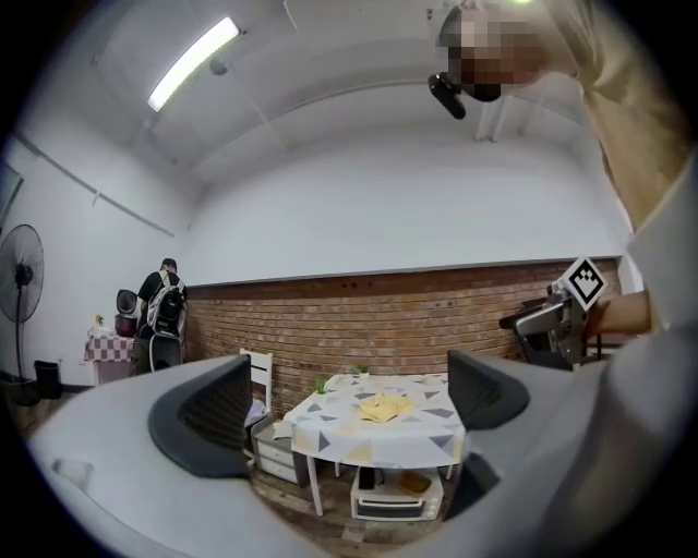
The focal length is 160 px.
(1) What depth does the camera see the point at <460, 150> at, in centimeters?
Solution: 111
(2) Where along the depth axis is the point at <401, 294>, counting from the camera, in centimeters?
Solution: 107
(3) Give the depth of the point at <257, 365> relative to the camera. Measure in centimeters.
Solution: 108
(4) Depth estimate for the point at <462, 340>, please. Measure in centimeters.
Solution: 89
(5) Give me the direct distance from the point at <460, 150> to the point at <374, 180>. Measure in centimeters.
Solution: 91
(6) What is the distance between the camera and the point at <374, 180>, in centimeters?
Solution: 121
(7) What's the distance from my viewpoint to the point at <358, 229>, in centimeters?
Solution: 112
